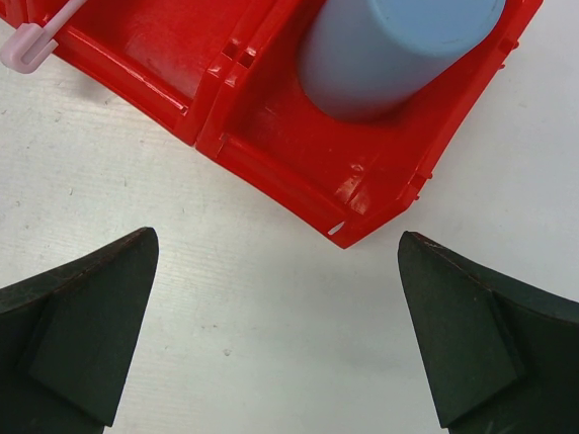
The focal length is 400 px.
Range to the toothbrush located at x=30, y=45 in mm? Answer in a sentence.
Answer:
The toothbrush located at x=30, y=45 sits 220 mm from the camera.
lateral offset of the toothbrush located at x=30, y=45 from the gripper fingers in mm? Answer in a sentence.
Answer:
To line the gripper up with the toothbrush located at x=30, y=45, it needs to move 138 mm left.
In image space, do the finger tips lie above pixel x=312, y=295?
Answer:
Yes.
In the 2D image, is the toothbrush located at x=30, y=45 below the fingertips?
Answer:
No.
